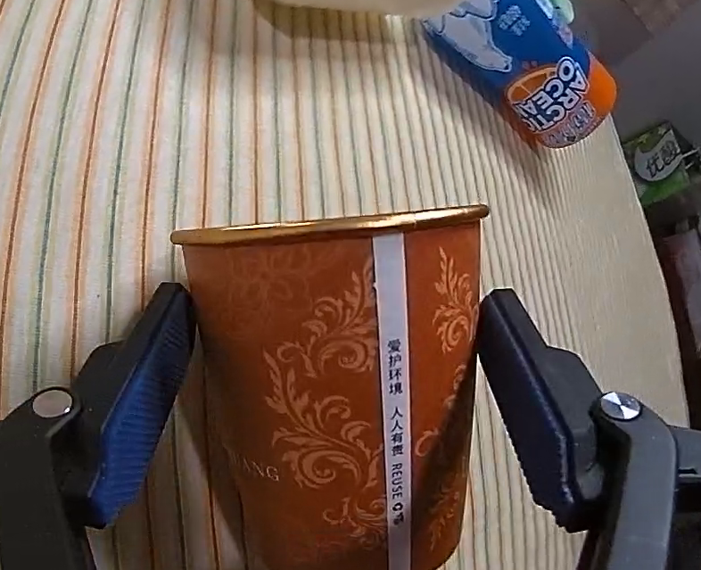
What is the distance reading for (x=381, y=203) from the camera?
214mm

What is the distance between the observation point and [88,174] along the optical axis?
135mm

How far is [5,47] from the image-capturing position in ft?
0.398

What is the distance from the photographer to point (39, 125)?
0.415 feet

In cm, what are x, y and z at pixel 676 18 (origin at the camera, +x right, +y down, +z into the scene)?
(36.5, -26.8, 47.2)

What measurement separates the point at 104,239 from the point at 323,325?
0.243 feet

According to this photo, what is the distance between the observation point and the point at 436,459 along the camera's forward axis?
110 mm

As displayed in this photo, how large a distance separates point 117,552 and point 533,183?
0.947 feet

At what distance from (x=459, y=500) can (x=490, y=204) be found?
182 millimetres

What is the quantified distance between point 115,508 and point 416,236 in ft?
0.219

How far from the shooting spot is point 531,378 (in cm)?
9.4

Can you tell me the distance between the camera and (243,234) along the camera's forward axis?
0.311ft

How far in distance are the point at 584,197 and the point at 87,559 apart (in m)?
0.382

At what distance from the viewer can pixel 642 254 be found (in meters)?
0.425

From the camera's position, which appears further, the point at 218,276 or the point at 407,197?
the point at 407,197

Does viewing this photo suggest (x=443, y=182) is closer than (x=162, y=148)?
No

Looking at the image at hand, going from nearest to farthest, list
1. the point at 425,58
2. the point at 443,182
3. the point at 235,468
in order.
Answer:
the point at 235,468 → the point at 443,182 → the point at 425,58

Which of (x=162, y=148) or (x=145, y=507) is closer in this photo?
(x=145, y=507)

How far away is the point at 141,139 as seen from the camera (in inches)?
5.84

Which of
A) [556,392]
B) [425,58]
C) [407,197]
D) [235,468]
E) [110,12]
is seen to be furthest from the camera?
[425,58]

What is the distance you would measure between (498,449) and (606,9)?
0.460 meters

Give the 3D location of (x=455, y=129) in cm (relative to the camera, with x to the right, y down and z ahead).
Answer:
(5.4, -7.8, 26.9)

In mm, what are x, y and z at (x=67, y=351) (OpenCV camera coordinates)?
(-68, 19, 121)
